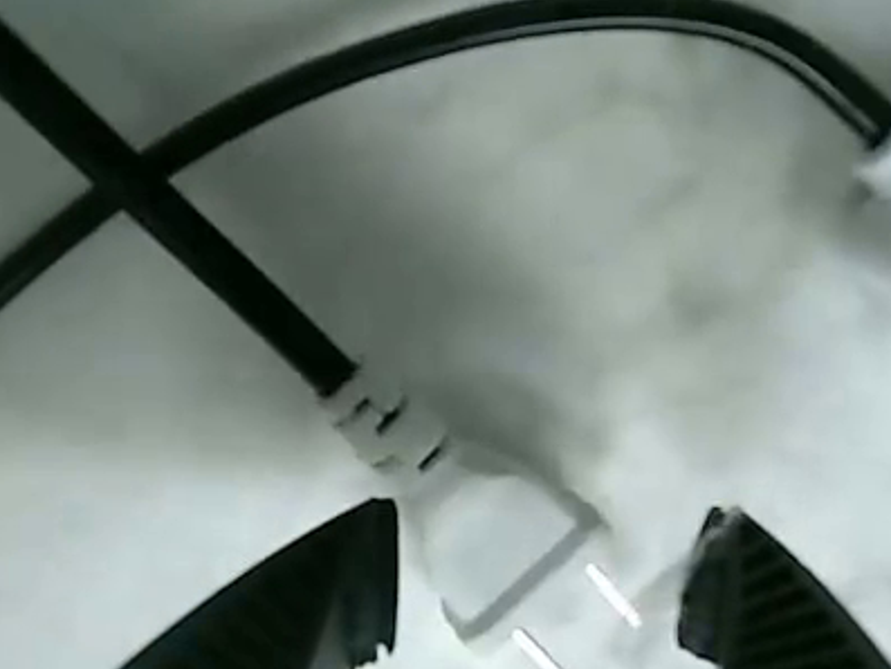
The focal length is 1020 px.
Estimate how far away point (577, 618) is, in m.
0.152
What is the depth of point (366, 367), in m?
0.132
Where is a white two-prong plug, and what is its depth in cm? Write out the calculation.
Position in the image: (512, 544)
Edges: (438, 591), (514, 462)
Size in the image = √((514 − 438)² + (591 − 462)²) = 150 px
Real size ≈ 2.1 cm
Distance = focal length × real size / size in the image = 1020 × 2.1 / 150 = 14.3 cm
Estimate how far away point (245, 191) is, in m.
0.122
